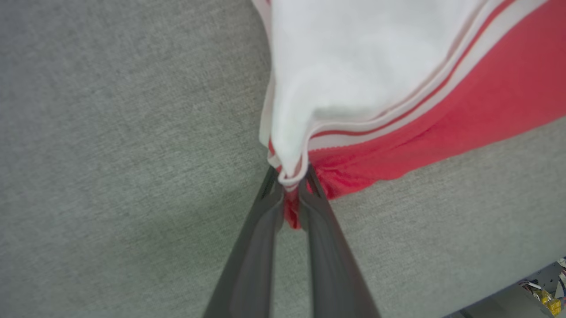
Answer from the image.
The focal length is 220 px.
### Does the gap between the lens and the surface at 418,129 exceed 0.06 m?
Yes

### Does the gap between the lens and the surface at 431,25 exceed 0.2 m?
No

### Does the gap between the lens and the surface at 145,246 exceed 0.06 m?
Yes

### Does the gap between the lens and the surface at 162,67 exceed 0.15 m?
No

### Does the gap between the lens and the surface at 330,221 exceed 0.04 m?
Yes

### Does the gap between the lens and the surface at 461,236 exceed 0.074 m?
Yes

